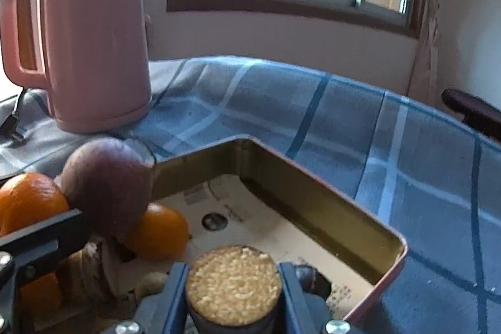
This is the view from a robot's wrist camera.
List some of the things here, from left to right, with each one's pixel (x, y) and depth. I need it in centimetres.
1. purple round fruit: [105, 179]; 13.0 cm
2. orange fruit: [162, 232]; 17.1 cm

